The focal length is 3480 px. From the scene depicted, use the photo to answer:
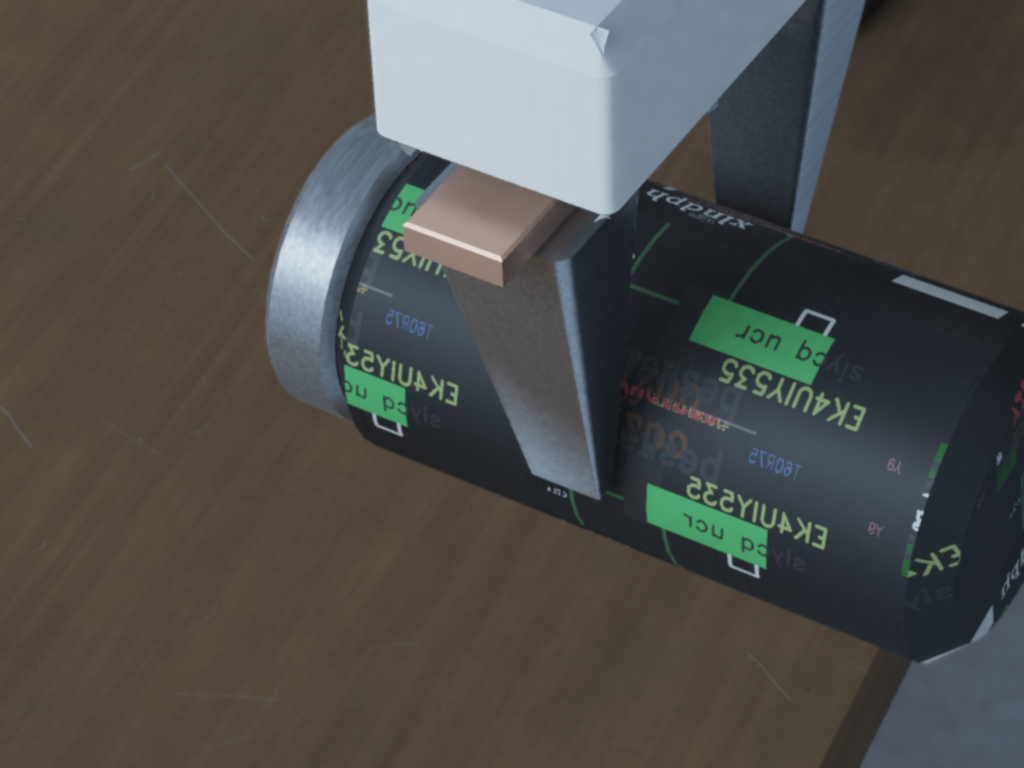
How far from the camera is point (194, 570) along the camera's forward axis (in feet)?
2.81

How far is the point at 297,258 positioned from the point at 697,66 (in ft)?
0.38

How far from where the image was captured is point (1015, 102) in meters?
0.97

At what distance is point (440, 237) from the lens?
20.65 inches

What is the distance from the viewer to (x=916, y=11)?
100.1cm

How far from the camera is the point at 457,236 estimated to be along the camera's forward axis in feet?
1.72

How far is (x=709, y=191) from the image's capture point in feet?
3.11

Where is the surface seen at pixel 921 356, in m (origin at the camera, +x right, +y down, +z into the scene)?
(0.067, -0.005, 0.573)

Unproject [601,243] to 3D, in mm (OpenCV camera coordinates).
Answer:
(14, -22, 538)

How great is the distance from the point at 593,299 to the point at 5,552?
1.145 feet

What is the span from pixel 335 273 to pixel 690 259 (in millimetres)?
65

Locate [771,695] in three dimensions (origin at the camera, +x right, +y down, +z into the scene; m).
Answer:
(0.061, 0.074, 0.823)

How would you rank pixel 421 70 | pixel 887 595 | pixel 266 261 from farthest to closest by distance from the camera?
1. pixel 266 261
2. pixel 887 595
3. pixel 421 70

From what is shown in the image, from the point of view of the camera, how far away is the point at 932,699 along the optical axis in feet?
5.62

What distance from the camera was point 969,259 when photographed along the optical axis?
928mm

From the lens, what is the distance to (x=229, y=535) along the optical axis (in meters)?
0.86

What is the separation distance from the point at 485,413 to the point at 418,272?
1.07 inches

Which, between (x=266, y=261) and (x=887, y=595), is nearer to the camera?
(x=887, y=595)

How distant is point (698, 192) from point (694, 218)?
1.141 ft

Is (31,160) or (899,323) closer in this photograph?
(899,323)

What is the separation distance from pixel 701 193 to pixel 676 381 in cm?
36.9

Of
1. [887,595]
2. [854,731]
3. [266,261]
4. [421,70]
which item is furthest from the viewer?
[266,261]
